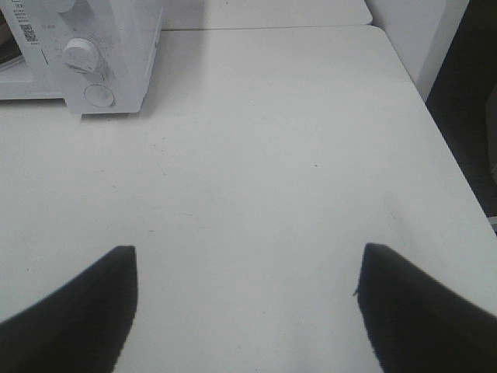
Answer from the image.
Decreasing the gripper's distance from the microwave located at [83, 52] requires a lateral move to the left.
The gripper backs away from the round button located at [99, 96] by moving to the right.
